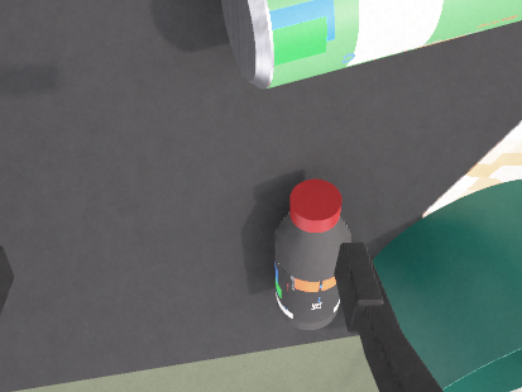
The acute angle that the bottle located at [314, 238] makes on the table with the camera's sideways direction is 88 deg.
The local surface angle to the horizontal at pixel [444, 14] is 1 deg.
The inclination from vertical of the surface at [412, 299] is 0 deg.
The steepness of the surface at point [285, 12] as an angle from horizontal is 32 deg.
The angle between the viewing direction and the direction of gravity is 56 deg.
